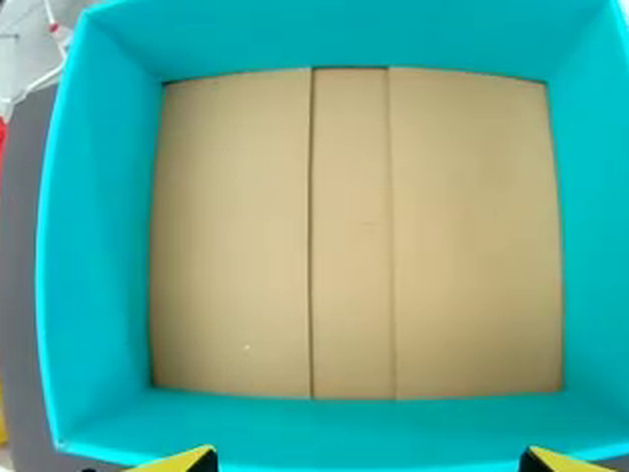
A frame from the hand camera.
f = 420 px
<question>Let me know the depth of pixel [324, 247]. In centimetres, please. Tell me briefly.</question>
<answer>Estimated at 33.6 cm.</answer>
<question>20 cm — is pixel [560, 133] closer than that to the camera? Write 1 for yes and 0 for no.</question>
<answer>0</answer>
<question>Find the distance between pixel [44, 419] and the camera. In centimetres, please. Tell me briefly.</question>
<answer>Somewhere near 35.9 cm.</answer>
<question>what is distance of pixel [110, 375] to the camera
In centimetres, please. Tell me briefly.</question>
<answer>Around 27.9 cm.</answer>
